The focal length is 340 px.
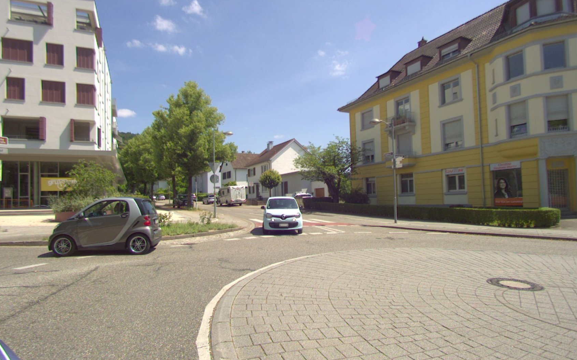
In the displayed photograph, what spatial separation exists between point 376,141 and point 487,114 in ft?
34.9

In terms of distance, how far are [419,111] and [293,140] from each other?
28858 millimetres

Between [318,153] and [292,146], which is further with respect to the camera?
[292,146]

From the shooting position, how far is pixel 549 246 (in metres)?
10.5

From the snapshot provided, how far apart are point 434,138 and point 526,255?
19977mm

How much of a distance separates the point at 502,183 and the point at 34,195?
108 feet

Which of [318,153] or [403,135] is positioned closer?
[403,135]

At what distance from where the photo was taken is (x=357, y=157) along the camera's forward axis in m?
30.9

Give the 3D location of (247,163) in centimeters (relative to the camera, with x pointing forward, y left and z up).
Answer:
(7333, 897, 356)

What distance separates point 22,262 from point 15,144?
862 inches

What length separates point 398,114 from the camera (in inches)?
1204

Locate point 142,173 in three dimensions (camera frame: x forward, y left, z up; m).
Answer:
(63.90, 28.07, 1.24)

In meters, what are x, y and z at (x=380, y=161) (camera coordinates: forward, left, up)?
(32.22, -8.62, 1.66)

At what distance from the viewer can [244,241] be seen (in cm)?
1183

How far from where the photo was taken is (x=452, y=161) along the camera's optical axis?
2553 cm

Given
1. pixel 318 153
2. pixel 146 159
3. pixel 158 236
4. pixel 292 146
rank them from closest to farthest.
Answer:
1. pixel 158 236
2. pixel 318 153
3. pixel 292 146
4. pixel 146 159

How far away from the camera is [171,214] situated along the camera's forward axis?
29.8ft

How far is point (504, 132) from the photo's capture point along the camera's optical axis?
21789 millimetres

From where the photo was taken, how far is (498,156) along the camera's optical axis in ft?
74.0

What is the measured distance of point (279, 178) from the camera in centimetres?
4609

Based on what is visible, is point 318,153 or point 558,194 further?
point 318,153

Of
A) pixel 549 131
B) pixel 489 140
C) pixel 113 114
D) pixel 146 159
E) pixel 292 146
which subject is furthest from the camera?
pixel 146 159

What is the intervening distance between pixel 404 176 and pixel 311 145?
363 inches
